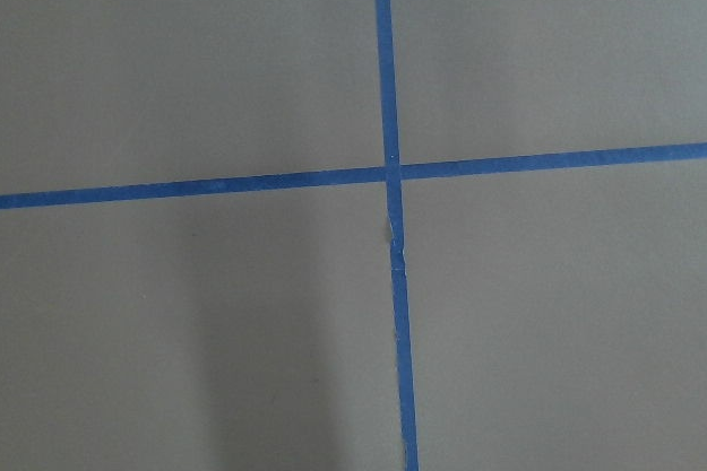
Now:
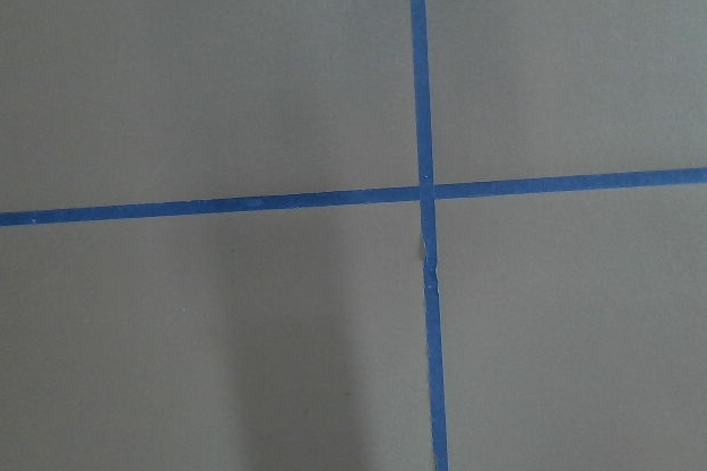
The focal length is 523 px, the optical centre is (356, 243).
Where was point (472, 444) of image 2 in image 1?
[441, 428]
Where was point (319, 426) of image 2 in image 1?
[286, 413]
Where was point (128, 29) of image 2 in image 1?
[81, 6]
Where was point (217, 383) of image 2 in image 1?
[181, 371]
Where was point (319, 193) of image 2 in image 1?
[283, 175]
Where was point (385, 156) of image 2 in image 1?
[350, 136]
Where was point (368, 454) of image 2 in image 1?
[336, 441]
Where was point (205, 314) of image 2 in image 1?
[167, 301]
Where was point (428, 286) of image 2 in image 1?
[395, 268]
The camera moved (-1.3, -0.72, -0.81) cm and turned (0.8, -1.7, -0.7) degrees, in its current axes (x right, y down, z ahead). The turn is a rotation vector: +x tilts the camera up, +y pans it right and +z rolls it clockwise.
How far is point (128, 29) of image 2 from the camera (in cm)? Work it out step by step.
In image 1: (81, 6)
Lens distortion: small
Corrected for the turn = (81, 6) rotated by (-0.8, 1.7, 0.7) degrees = (105, 15)
Shift in x = 105 - 128 = -23 px
Pixels from centre = 105 - 356 = -251 px
Depth = (focal length * move right - pixels from centre * move ahead) / shift = (523 * (-1.3) - (-251) * (-0.81)) / (-23) = (-679.9 - 203.31) / (-23) = -883.21 / (-23) = 38.4 cm
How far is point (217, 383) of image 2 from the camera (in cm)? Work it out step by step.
In image 1: (181, 371)
Lens distortion: small
Corrected for the turn = (181, 371) rotated by (-0.8, 1.7, 0.7) degrees = (196, 375)
Shift in x = 196 - 217 = -21 px
Pixels from centre = 196 - 356 = -160 px
Depth = (focal length * move right - pixels from centre * move ahead) / shift = (523 * (-1.3) - (-160) * (-0.81)) / (-21) = (-679.9 - 129.6) / (-21) = -809.5 / (-21) = 38.5 cm
